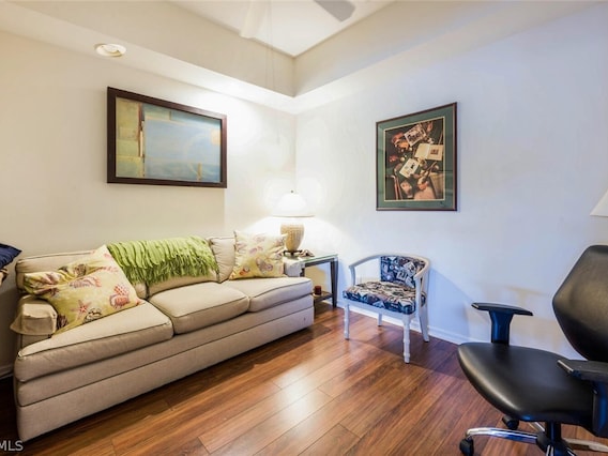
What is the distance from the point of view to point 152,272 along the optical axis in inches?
87.7

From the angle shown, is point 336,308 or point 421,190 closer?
point 421,190

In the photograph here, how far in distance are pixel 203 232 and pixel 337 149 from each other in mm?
1726

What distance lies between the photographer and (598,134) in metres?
1.93

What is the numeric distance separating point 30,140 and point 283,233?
7.37ft

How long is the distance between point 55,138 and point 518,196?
11.3 feet

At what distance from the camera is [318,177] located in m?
3.53

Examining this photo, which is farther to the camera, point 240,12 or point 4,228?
point 240,12

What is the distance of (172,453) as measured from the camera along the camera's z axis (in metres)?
1.36

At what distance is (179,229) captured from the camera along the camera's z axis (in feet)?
9.07

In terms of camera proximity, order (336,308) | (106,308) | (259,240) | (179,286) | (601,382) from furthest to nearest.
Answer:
(336,308)
(259,240)
(179,286)
(106,308)
(601,382)

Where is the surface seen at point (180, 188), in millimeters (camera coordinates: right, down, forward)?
(-1192, -374, 2748)

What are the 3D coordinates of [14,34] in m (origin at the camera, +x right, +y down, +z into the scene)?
(-1.99, -1.33, 1.91)

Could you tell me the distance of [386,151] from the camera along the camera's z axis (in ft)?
9.50

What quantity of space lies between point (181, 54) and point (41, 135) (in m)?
1.21

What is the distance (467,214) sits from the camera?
96.8 inches

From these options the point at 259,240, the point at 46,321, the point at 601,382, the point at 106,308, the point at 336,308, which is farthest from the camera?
the point at 336,308

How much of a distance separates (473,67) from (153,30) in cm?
251

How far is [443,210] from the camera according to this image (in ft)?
8.41

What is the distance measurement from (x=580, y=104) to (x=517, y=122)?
33 centimetres

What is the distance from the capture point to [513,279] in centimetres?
225

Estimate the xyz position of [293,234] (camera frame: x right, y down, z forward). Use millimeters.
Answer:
(-121, 77, 3227)

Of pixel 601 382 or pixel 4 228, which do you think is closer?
pixel 601 382
